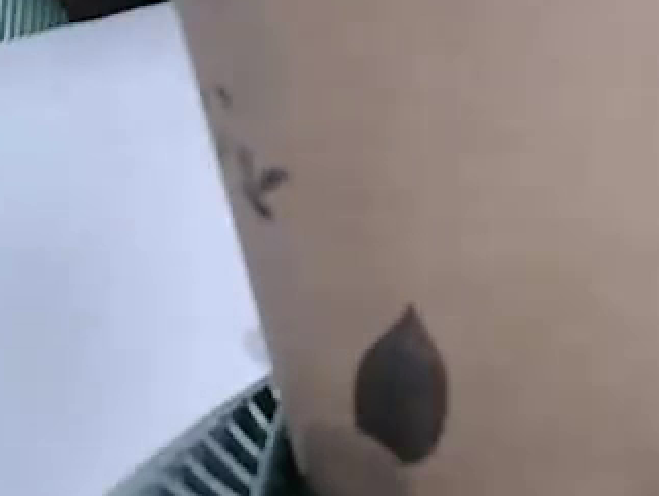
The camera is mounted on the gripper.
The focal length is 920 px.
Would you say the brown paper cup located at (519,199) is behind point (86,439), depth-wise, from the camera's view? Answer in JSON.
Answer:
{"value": false}
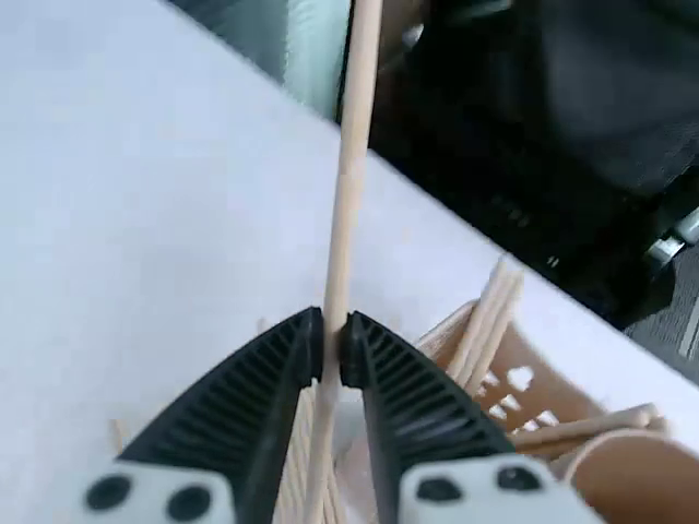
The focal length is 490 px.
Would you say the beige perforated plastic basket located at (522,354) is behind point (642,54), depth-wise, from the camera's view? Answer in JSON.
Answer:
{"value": false}
